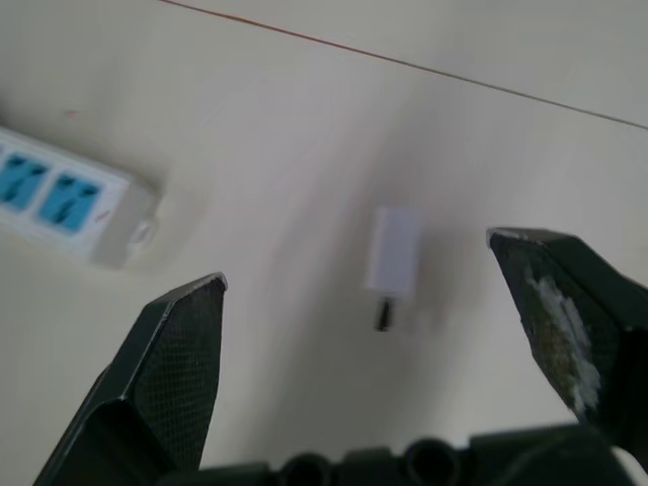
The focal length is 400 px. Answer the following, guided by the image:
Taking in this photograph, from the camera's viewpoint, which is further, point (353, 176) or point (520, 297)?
point (353, 176)

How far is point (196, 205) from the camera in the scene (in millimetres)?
244

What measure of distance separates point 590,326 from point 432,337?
13.3 cm

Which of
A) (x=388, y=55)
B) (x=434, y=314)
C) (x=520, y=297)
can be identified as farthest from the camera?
(x=388, y=55)

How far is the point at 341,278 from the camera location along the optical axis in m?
0.212

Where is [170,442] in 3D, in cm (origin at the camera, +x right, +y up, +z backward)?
(-2.5, -3.4, -6.7)

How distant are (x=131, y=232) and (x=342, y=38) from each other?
0.632 ft

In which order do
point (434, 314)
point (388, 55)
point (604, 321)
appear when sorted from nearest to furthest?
point (604, 321) → point (434, 314) → point (388, 55)

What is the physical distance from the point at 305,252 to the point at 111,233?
0.112 metres

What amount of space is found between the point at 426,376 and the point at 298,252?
0.091 m

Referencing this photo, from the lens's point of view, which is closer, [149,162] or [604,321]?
[604,321]

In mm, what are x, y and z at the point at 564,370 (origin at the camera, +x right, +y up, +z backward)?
(45, -23, -72)

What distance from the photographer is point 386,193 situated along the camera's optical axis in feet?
0.752

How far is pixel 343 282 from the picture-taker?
211mm

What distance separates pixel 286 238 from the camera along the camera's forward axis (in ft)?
0.743

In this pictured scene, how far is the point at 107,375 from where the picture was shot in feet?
0.210

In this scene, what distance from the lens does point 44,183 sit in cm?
23.6

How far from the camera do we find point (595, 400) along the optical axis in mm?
64

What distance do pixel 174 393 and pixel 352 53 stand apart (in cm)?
26.2

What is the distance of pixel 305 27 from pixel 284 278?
0.188 metres

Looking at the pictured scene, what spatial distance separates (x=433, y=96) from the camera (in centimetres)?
25.4

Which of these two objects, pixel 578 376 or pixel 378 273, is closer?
pixel 578 376

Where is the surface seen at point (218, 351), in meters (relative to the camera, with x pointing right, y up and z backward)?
(-0.024, -0.026, -0.094)
